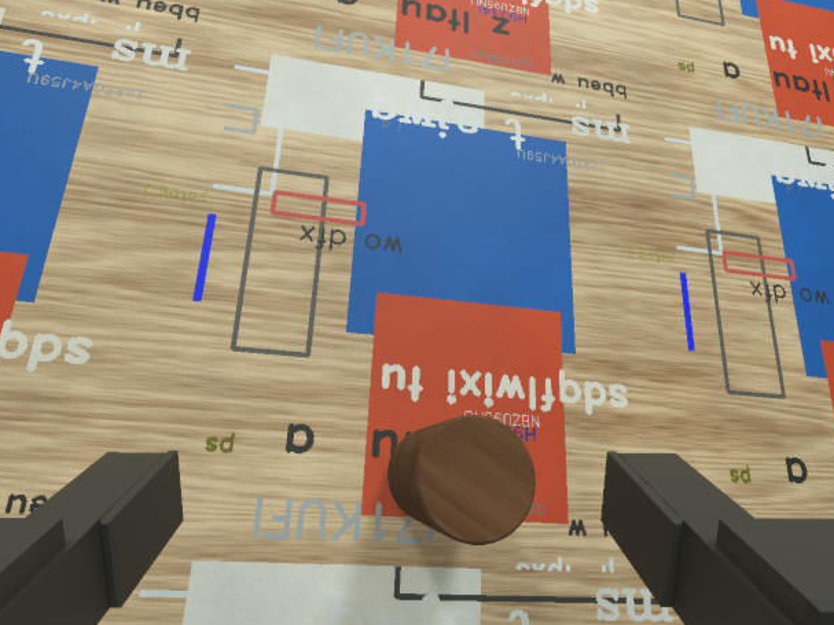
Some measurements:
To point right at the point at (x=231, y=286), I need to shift 5.2 cm left and 3.6 cm up.
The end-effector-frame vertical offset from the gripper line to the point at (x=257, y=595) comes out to 4.6 cm down.
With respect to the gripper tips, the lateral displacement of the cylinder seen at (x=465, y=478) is 1.6 cm right.
